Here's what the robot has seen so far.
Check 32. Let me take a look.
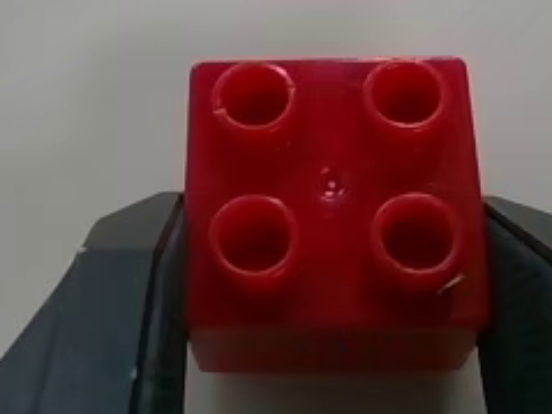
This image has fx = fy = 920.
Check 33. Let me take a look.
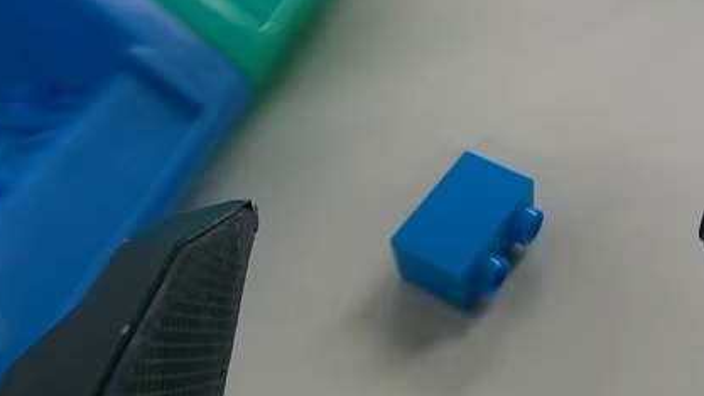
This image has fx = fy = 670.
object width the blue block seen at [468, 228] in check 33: 26 millimeters
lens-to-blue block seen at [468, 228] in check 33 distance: 148 millimeters
